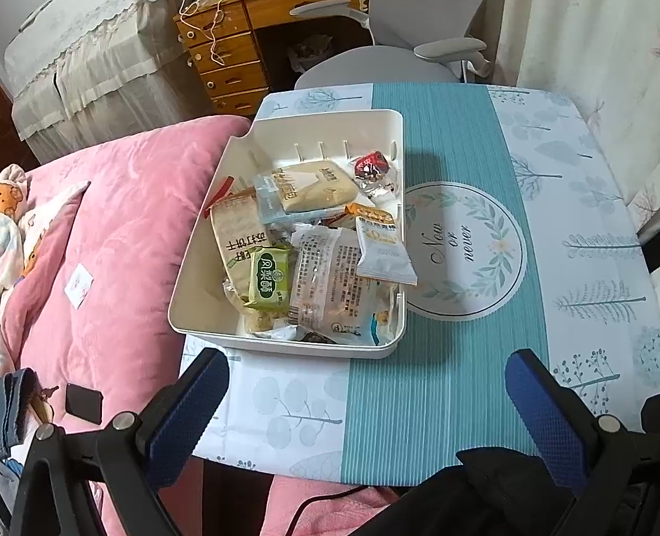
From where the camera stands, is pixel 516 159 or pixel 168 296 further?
pixel 168 296

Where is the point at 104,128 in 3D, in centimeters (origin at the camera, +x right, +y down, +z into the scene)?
(-128.7, -75.4, 141.7)

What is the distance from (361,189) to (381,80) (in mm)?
652

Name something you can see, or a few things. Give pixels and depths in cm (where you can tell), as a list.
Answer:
- clear printed wrapper [331, 276]
- red sweet [372, 164]: 43.6 cm
- green packet [270, 278]: 33.8 cm
- cloth-covered bench [452, 377]: 32.6 cm
- white sachet [385, 249]: 28.9 cm
- pink bed quilt [114, 227]: 72.5 cm

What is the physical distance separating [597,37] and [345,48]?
1484mm

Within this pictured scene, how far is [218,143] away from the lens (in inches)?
30.93

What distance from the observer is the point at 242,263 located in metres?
0.348

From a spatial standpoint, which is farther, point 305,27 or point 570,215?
point 305,27

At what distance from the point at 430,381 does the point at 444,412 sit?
0.125ft

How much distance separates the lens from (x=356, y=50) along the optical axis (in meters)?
0.993

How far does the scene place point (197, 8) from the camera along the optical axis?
97.9 cm

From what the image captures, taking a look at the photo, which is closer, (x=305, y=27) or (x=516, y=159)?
(x=516, y=159)

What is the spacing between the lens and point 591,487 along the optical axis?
0.042m

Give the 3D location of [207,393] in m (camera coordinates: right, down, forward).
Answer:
(-0.039, 0.039, 0.093)

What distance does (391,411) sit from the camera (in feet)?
1.059

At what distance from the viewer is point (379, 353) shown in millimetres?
309

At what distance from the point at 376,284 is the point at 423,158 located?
0.240 meters

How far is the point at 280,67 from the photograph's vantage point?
55.81 inches
